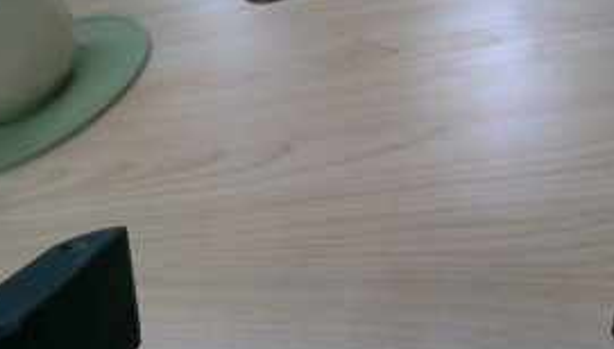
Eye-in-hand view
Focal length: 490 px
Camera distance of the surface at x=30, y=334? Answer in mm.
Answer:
63 mm, roughly.
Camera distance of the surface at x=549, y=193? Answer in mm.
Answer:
161 mm, roughly.
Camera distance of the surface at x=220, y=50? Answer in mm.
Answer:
292 mm, roughly.
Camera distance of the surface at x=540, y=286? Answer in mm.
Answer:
140 mm, roughly.
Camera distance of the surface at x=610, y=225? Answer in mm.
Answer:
147 mm, roughly.
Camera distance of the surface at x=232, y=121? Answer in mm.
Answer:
241 mm, roughly.
